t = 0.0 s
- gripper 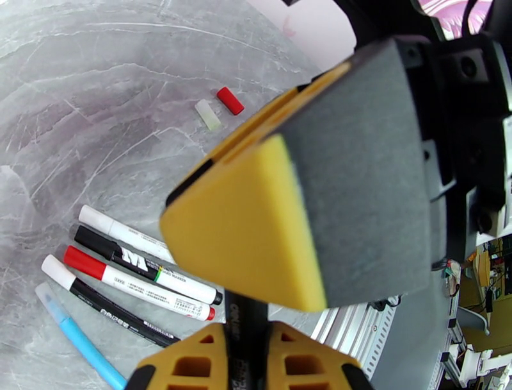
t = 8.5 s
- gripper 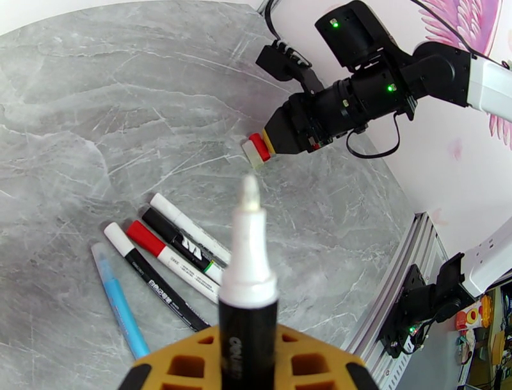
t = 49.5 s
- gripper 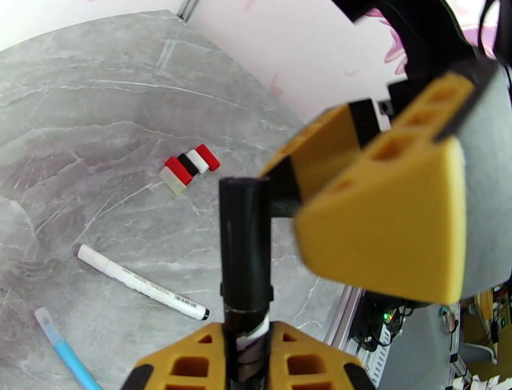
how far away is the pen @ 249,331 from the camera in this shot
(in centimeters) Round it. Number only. 7
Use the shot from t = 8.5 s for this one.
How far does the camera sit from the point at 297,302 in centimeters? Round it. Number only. 30
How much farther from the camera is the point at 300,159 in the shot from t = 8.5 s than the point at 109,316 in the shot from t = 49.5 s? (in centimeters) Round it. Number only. 20
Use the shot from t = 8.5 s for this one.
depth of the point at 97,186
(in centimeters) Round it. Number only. 24
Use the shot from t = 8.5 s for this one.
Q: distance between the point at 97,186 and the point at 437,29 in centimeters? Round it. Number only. 72
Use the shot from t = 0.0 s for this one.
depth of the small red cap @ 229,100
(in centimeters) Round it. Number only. 32
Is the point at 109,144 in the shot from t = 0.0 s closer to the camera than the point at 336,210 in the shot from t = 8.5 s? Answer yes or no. yes
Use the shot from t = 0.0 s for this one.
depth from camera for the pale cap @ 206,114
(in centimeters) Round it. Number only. 30
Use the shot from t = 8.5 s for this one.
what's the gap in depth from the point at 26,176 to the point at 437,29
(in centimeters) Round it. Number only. 19
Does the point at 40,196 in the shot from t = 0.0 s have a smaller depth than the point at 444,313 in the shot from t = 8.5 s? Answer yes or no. yes
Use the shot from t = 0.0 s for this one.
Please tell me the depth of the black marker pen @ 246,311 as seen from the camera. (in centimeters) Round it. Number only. 7
